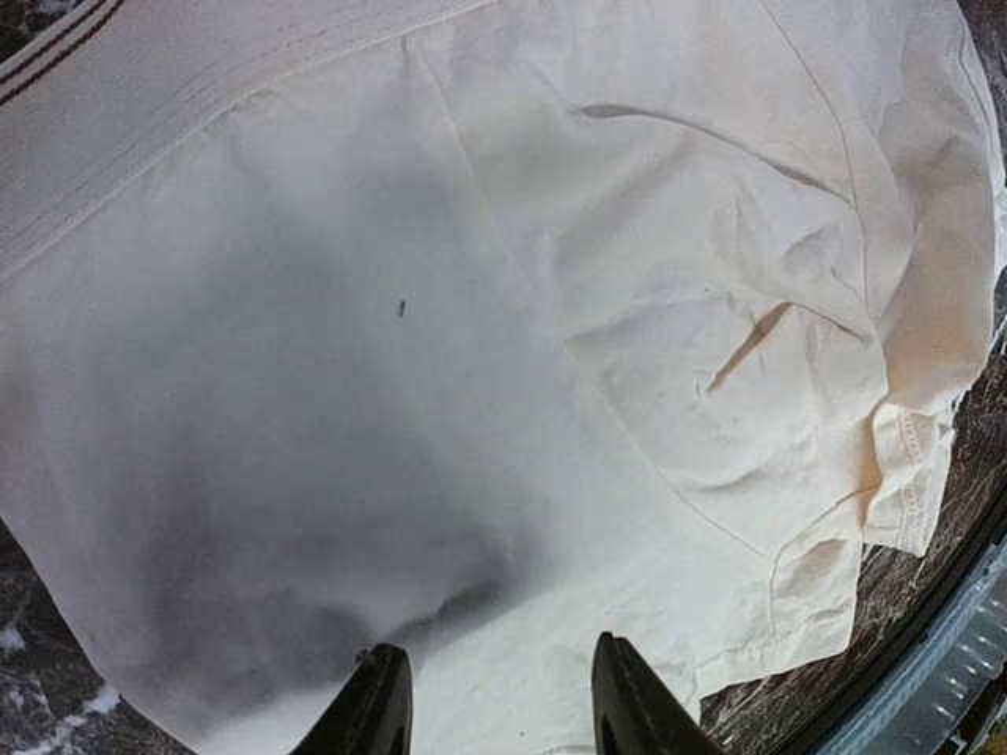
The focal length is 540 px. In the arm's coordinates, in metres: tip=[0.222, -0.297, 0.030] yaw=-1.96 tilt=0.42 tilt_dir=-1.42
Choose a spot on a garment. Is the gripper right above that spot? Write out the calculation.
Garment: pixel (491, 334)
Where the gripper would land: (472, 616)
Error right in the image: about 0.005 m
Error up in the image: about 0.061 m
Image right, in the arm's axes = (cos(yaw), sin(yaw)) = (cos(-1.96), sin(-1.96)) = (-0.379, -0.925)
Image up, in the arm's axes = (-sin(yaw), cos(yaw)) = (0.925, -0.379)
Move = error right * image right + error up * image up = 0.005 * (-0.379, -0.925) + 0.061 * (0.925, -0.379) = (0.055, -0.028) m
New position = tip + move = (0.222, -0.297) + (0.055, -0.028) = (0.277, -0.325) m
Length of the move = sqrt(0.055^2 + (-0.028)^2) = 0.062 m
Lined up (within 0.02 m)? 0.062 >= 0.02, so no
